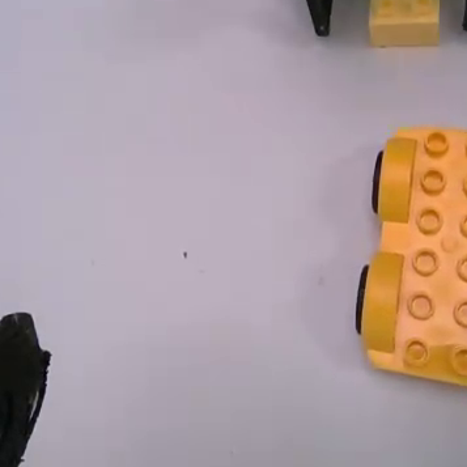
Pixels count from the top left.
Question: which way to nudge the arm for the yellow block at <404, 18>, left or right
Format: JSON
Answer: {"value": "right"}

